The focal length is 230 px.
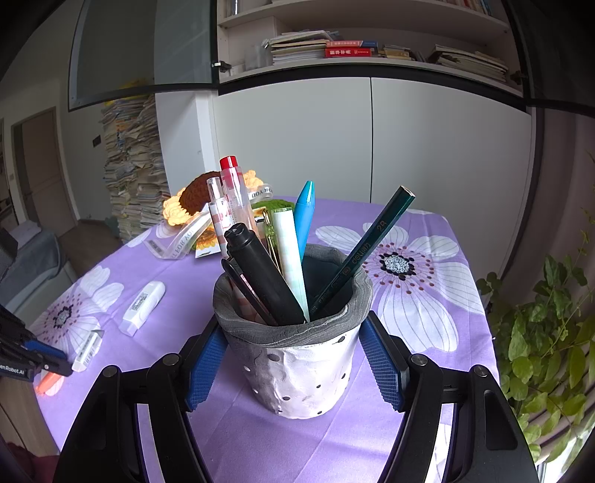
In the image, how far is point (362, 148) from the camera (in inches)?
22.57

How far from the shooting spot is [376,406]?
0.418ft

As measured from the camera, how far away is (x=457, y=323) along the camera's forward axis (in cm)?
17.7

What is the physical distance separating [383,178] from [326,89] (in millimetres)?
303

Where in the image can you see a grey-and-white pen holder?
[297, 371]

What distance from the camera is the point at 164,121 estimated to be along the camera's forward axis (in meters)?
0.656

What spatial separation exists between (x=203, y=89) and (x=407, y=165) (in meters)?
0.673

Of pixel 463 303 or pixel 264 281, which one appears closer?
pixel 264 281

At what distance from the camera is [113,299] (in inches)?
9.11

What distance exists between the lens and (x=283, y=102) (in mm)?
569

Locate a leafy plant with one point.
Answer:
(550,334)

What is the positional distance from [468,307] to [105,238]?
253.2cm

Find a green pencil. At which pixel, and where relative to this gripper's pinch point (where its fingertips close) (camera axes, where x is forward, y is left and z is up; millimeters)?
[366, 249], offset (-35, -29, 39)

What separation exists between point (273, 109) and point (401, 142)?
38.4 cm

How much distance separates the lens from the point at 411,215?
0.396 m

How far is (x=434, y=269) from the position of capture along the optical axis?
0.824 ft

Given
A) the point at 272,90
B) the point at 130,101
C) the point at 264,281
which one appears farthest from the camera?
the point at 130,101

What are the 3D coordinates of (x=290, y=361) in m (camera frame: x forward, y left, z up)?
(0.081, 0.002, -0.041)

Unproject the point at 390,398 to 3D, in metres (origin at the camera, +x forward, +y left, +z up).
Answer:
(0.068, -0.036, -0.054)

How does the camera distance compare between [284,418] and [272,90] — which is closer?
[284,418]
